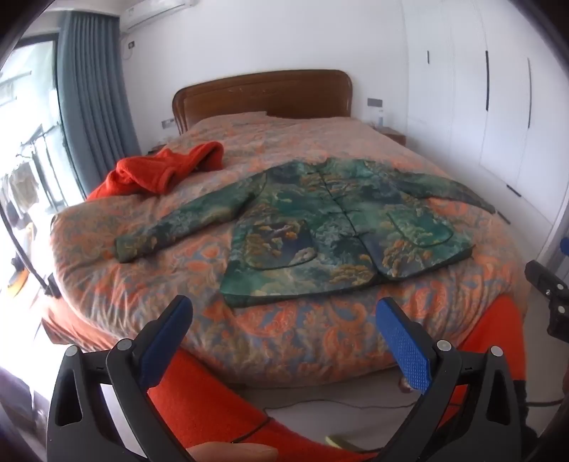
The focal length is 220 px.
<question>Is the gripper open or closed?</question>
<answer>The grippers at the bottom of the photo look open, with nothing held between their fingers.</answer>
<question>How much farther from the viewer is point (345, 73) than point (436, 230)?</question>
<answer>The gap is 137.2 cm.</answer>
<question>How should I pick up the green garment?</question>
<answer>Pinch the fabric gently at the shoulders or collar and lift it slowly so it doesn't bunch up.</answer>
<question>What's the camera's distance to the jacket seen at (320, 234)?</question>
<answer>44.0 cm or so.</answer>
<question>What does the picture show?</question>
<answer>A bedroom with a dark green garment spread out on a bed with a patterned orange and grey cover, a bundled red cloth near the headboard, and blue-padded grippers in the foreground.</answer>
